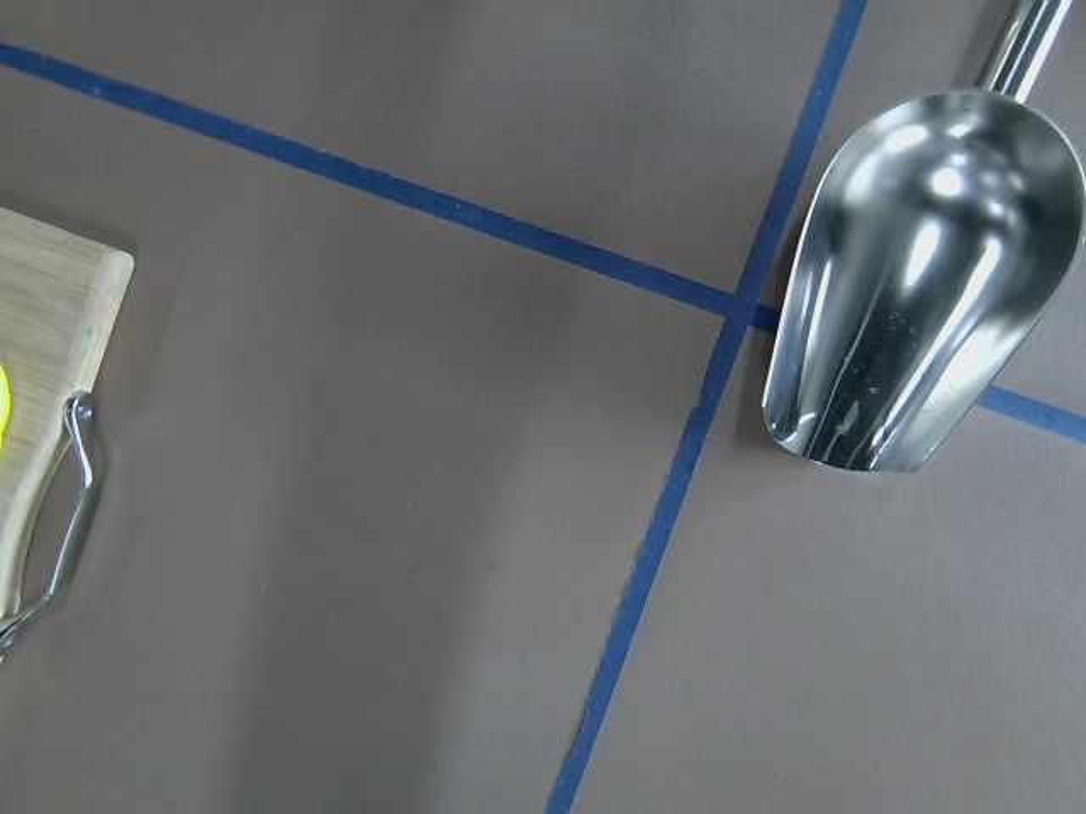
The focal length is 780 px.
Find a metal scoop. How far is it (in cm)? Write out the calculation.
Position in the image: (918, 289)
Edges: (806, 456), (1055, 38)
Span in pixels = √((1055 − 806)² + (456 − 38)²) = 487 px
Physical span ≈ 19.5 cm
Distance from the camera = focal length × physical span ÷ span in pixels = 780 × 19.5 ÷ 487 = 31.2 cm
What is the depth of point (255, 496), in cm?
33.6
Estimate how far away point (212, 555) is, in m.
0.337
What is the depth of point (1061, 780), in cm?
33.0
